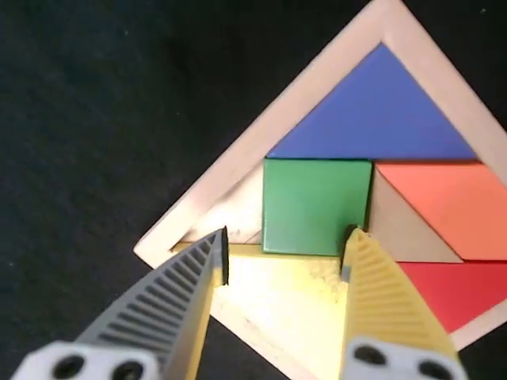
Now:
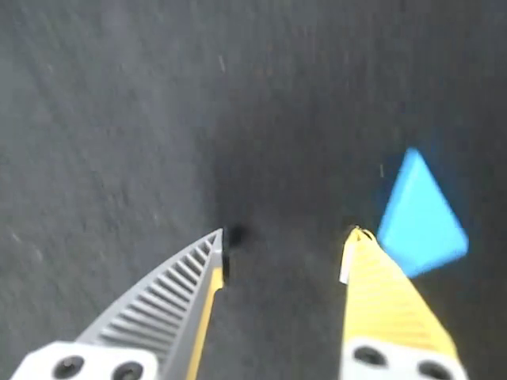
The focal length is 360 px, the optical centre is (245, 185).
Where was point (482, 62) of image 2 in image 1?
out of view
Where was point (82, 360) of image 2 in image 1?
on the gripper
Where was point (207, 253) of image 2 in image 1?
moved
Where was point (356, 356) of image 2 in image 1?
on the gripper
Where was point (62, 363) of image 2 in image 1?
on the gripper
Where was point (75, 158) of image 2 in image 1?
out of view
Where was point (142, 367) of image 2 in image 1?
on the gripper
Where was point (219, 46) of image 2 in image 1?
out of view
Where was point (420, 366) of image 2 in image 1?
on the gripper
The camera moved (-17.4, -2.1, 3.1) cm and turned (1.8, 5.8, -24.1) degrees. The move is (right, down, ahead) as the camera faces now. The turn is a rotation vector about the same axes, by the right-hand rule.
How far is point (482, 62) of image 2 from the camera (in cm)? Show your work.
Match in image 1: out of view, so can't triangulate
Estimated depth ≈ 9.0 cm
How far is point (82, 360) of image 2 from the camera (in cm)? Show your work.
Match in image 1: it moves with the camera, so can't triangulate
Estimated depth ≈ 7.1 cm
